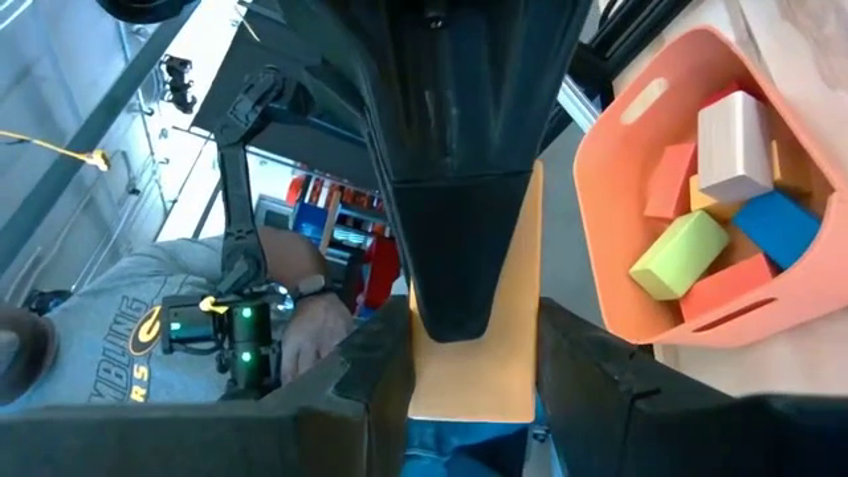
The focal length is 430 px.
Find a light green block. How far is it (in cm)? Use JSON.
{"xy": [684, 251], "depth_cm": 29.2}
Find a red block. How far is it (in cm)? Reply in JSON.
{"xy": [667, 206], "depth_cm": 33.3}
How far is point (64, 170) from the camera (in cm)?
206.3
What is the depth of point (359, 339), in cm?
7.9
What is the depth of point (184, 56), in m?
4.106
